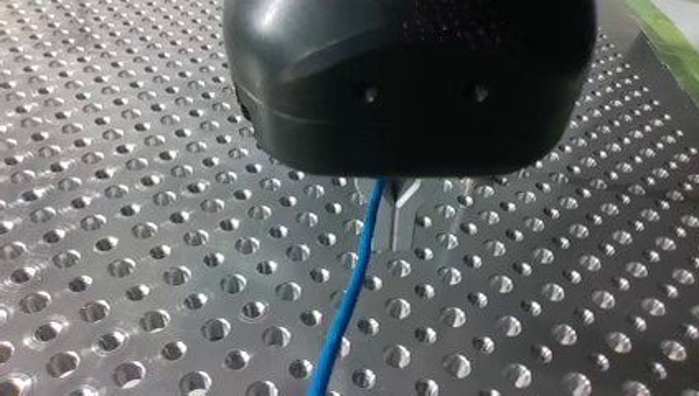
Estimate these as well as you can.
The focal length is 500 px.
- depth of pixel [454, 281]
Answer in m.
- Somewhere near 0.196 m.
- depth of pixel [582, 317]
Answer in m.
- Somewhere near 0.190 m.
- depth of pixel [434, 216]
Answer in m.
- Somewhere near 0.222 m.
- depth of pixel [144, 296]
Answer in m.
- Somewhere near 0.174 m.
- depth of pixel [501, 195]
Answer in m.
- Somewhere near 0.240 m.
